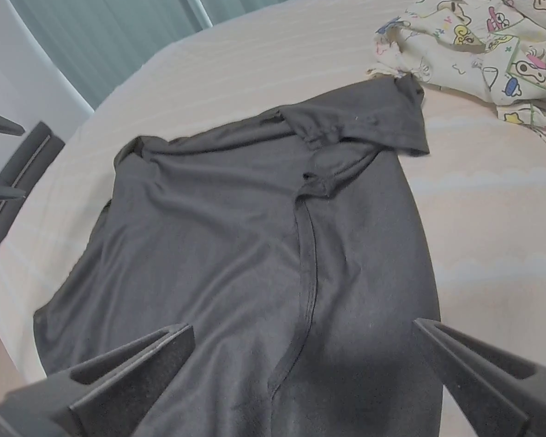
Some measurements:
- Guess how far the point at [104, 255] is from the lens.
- 10.6 in.
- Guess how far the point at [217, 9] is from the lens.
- 44.7 in.
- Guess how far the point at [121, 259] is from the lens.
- 10.2 in.
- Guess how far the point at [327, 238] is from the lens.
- 7.2 in.
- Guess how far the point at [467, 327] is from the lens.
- 4.5 in.
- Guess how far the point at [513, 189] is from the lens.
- 5.5 in.
